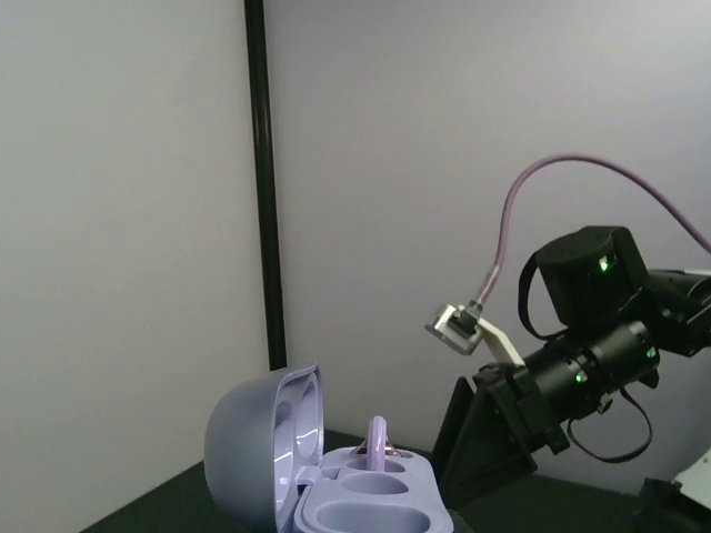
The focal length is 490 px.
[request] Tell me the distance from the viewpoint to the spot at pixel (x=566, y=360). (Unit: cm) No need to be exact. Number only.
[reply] 36
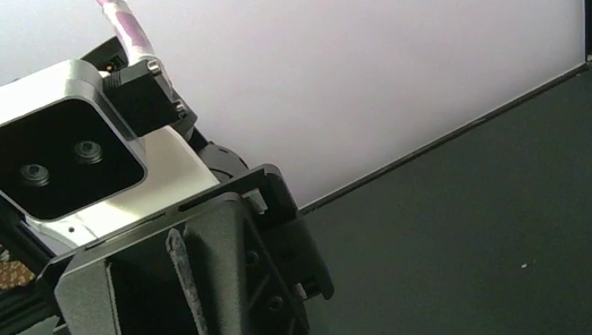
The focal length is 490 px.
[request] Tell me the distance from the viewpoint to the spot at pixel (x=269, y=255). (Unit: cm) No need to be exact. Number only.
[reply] 18
